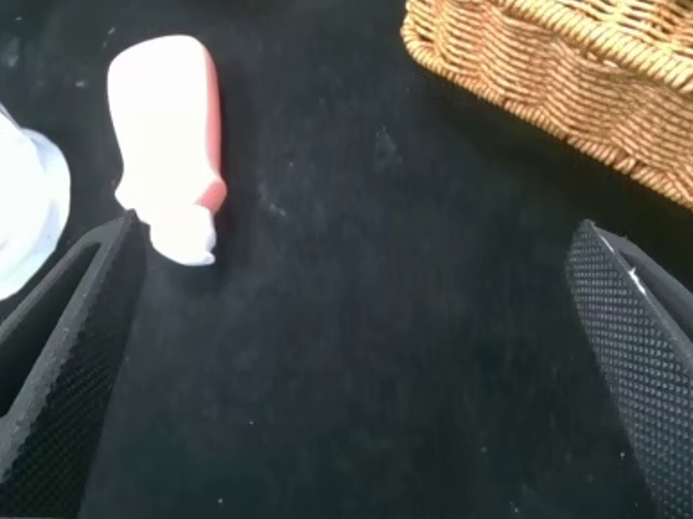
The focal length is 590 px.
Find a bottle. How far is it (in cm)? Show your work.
Location: (162, 72)
Endpoints: (123, 155), (220, 148)
Apparent span = sqrt((220 - 123)**2 + (155 - 148)**2) = 97 px
Real span ~ 4.7 cm
Depth = focal length * real span / apparent span = 590 * 4.7 / 97 = 28.6 cm
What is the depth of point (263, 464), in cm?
23.9
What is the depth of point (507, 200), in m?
0.256
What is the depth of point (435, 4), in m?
0.256
